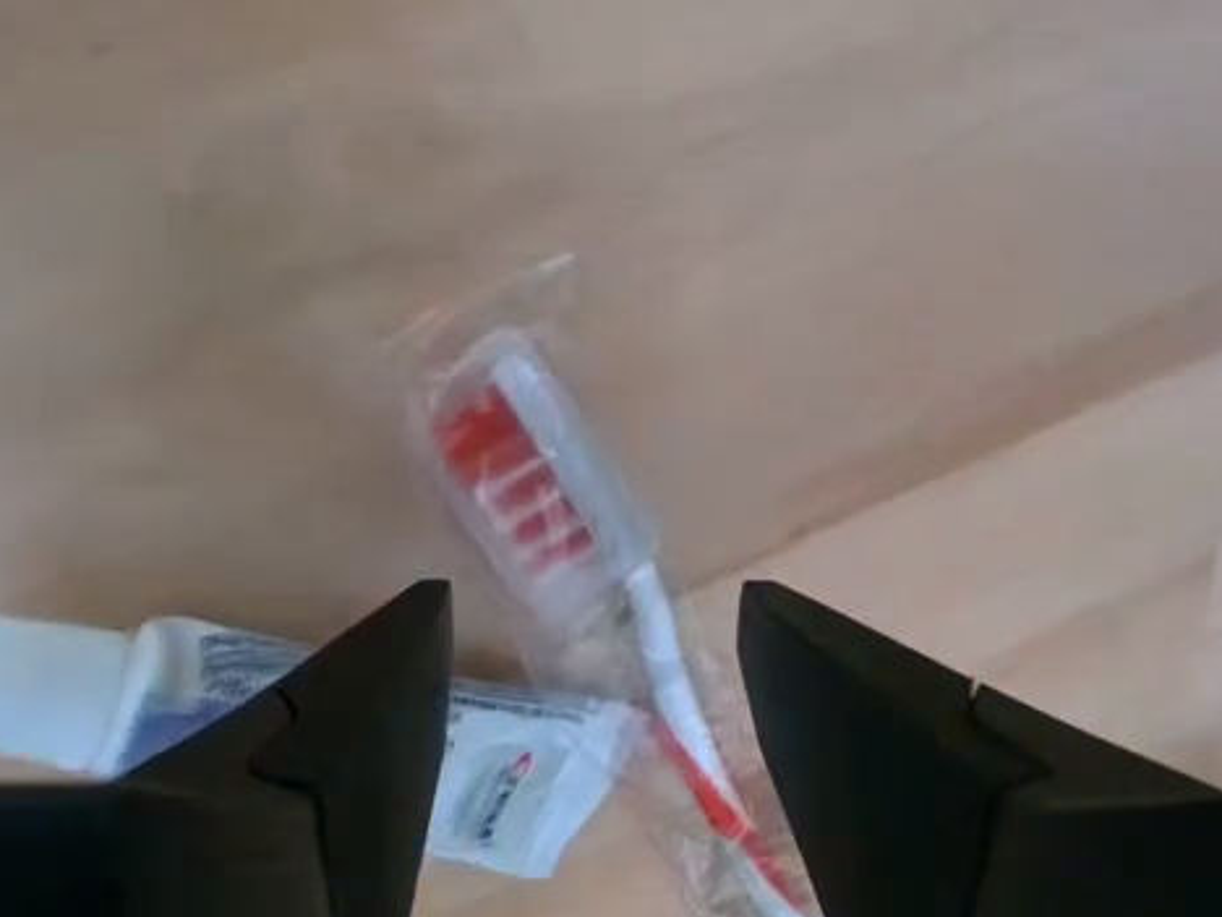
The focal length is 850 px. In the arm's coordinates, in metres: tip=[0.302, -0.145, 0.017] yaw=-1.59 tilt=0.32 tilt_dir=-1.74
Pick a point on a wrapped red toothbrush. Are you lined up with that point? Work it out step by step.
Wrapped red toothbrush: pixel (557, 565)
Spot straight below the gripper: (562, 574)
Gap right in the picture ≈ -0.001 m
Gap up in the picture ≈ 0.002 m
Picture right, in the arm's axes = (cos(yaw), sin(yaw)) = (cos(-1.59), sin(-1.59)) = (-0.019, -1.000)
Picture up, in the arm's axes = (-sin(yaw), cos(yaw)) = (1.000, -0.019)
Move = gap right · picture right + gap up · picture up = -0.001 · (-0.019, -1.000) + 0.002 · (1.000, -0.019) = (0.002, 0.001) m
Target = tip + move = (0.302, -0.145) + (0.002, 0.001) = (0.304, -0.144) m
Distance to move = √(0.002² + 0.001²) = 0.002 m
Lined up (within 0.02 m)? 0.002 < 0.02, so yes
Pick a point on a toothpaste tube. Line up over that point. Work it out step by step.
Toothpaste tube: pixel (178, 685)
Spot straight below the gripper: (562, 574)
Gap right in the picture ≈ -0.052 m
Gap up in the picture ≈ 0.000 m
Picture right, in the arm's axes = (cos(yaw), sin(yaw)) = (cos(-1.59), sin(-1.59)) = (-0.019, -1.000)
Picture up, in the arm's axes = (-sin(yaw), cos(yaw)) = (1.000, -0.019)
Move = gap right · picture right + gap up · picture up = -0.052 · (-0.019, -1.000) + 0.000 · (1.000, -0.019) = (0.001, 0.052) m
Target = tip + move = (0.302, -0.145) + (0.001, 0.052) = (0.303, -0.093) m
Distance to move = √(0.001² + 0.052²) = 0.052 m
Lined up already (within 0.02 m)? 0.052 ≥ 0.02, so no
